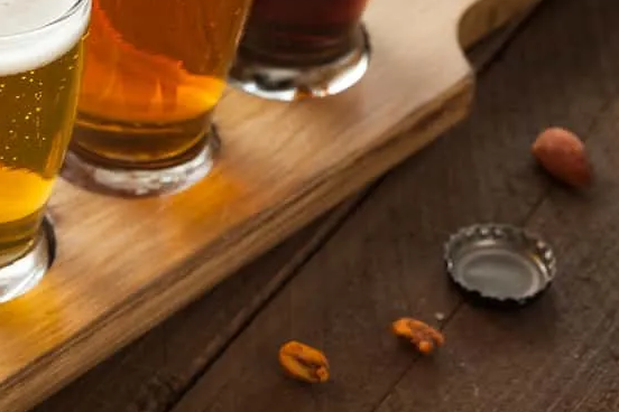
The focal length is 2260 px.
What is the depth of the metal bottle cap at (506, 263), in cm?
64.5
